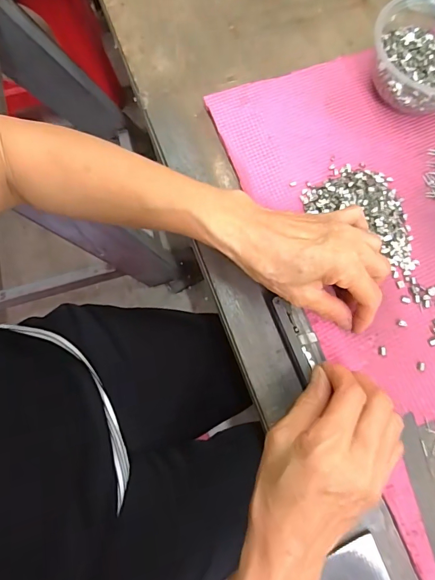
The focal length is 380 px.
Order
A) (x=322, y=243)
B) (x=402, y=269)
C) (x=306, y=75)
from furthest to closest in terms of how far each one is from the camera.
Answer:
(x=306, y=75) > (x=402, y=269) > (x=322, y=243)

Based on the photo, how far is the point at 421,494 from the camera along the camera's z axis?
300mm

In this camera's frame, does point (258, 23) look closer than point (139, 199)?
No

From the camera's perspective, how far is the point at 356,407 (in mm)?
244

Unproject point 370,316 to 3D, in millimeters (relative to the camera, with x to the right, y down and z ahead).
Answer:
(119, 20, 290)

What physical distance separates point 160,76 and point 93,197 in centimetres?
17.8

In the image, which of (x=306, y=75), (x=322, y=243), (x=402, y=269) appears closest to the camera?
(x=322, y=243)

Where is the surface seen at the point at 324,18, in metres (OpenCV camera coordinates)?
(0.123, -0.314, 0.395)

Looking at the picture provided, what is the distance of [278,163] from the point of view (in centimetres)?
35.1

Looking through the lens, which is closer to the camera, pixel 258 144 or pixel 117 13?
pixel 258 144

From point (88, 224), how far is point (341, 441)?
608 mm

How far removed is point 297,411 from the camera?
0.27 meters

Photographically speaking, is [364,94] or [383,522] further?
[364,94]

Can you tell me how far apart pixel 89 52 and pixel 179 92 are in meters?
0.88

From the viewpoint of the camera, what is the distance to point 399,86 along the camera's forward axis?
327 mm

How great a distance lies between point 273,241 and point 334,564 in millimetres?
242

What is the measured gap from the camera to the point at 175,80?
14.82 inches

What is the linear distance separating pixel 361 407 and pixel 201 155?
268 millimetres

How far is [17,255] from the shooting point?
109.2cm

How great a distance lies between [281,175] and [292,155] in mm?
24

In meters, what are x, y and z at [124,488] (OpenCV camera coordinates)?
(-0.094, 0.203, 0.432)

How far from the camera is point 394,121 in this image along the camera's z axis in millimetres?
358

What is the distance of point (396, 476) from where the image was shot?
30.4cm
